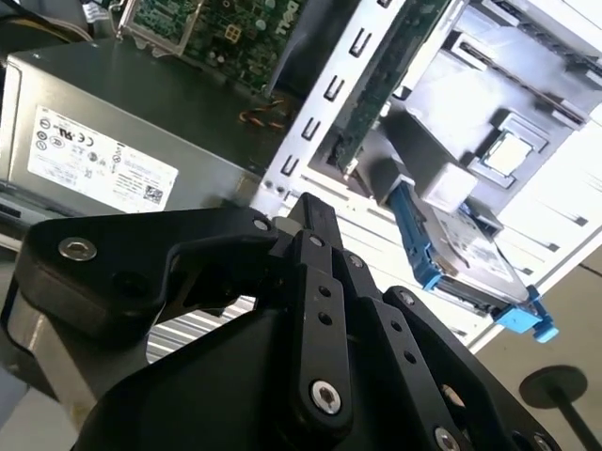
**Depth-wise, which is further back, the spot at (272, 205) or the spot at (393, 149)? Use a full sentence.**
Of the spot at (272, 205) and the spot at (393, 149), the more remote from the camera is the spot at (393, 149).

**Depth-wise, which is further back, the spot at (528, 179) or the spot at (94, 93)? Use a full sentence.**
Of the spot at (528, 179) and the spot at (94, 93), the more remote from the camera is the spot at (528, 179).

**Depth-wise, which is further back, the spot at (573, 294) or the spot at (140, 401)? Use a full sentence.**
Of the spot at (573, 294) and the spot at (140, 401), the more remote from the camera is the spot at (573, 294).

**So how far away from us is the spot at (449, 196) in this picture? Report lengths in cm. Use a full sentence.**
The spot at (449, 196) has a depth from the camera of 23.3 centimeters.

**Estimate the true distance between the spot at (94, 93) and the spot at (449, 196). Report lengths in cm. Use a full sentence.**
In the real scene, the spot at (94, 93) and the spot at (449, 196) are separated by 21.2 centimeters, point to point.

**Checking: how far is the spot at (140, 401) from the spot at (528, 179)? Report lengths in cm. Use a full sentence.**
In the real scene, the spot at (140, 401) and the spot at (528, 179) are separated by 41.3 centimeters, point to point.

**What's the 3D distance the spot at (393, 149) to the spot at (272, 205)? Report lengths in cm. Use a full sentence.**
The spot at (393, 149) and the spot at (272, 205) are 19.4 centimeters apart.

